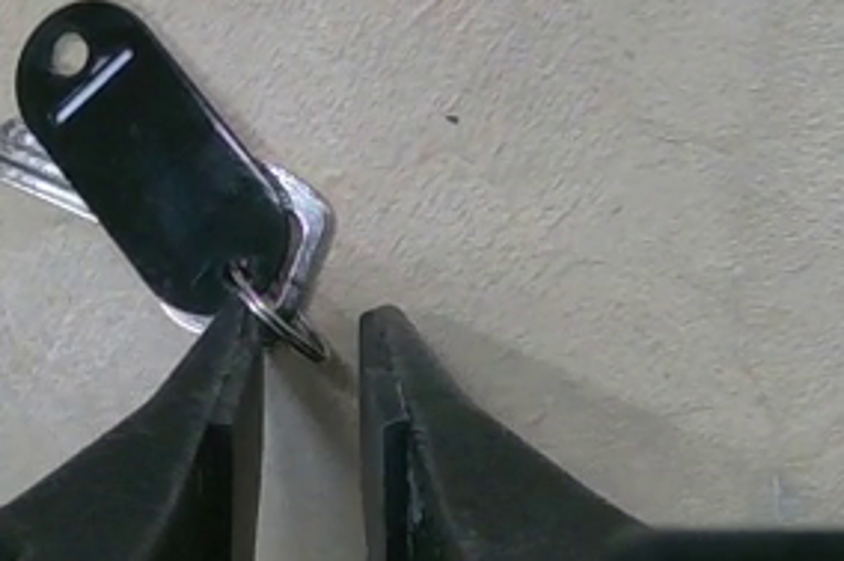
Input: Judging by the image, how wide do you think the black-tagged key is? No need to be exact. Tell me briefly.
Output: My estimate is 22 mm.
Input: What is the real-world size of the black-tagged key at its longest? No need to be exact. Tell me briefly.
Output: 46 mm end to end.
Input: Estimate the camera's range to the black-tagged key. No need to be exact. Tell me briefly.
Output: 158 mm, roughly.
